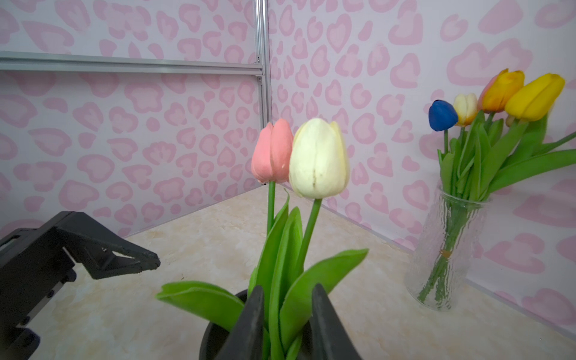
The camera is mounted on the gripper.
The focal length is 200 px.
**Knock the cream-headed tulip at (319,159) into the vase at (441,260): which way does the vase at (441,260) go on camera, right or left?**
right

**Which direction, left or right, in the camera's frame, would you tell someone to slide the gripper so it sits level with the yellow tulip at (465,101) side to side?**
right

**If the image were spun a whole turn in its own plane, would the cream-headed tulip at (319,159) lie to the left or right of the yellow tulip at (465,101)?**
left

**Suppose the wrist-camera picture is spun 180 degrees. Of the vase at (441,260) or the yellow tulip at (465,101), which ends up closer to the image's bottom?**
the yellow tulip

**If you push the vase at (441,260) sideways from its right side, as seen from the camera, does it move toward the gripper or away from the gripper?**
toward the gripper

